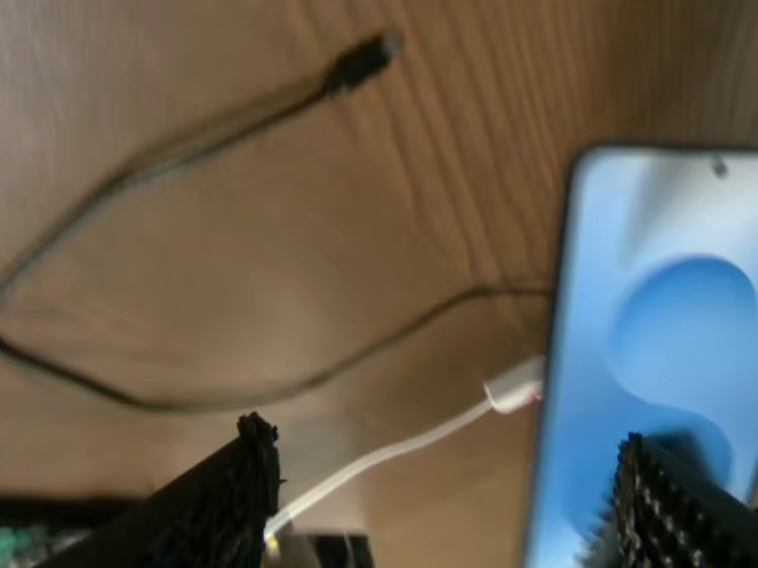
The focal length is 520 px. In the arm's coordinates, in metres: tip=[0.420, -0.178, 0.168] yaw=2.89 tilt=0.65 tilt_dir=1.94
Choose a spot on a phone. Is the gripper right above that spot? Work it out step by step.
Phone: at (695, 239)
Spot straight below the gripper: (253, 12)
Gap right in the image ≈ 0.081 m
Gap up in the image ≈ -0.003 m
Image right, in the arm's axes = (cos(yaw), sin(yaw)) = (cos(2.89), sin(2.89)) = (-0.969, 0.249)
Image up, in the arm's axes = (-sin(yaw), cos(yaw)) = (-0.249, -0.969)
Move = gap right × image right + gap up × image up = 0.081 × (-0.969, 0.249) + (-0.003) × (-0.249, -0.969) = (-0.078, 0.023) m
New position = tip + move = (0.420, -0.178) + (-0.078, 0.023) = (0.342, -0.155) m
Length of the move = √((-0.078)² + 0.023²) = 0.081 m
Lined up (within 0.02 m)? 0.081 ≥ 0.02, so no
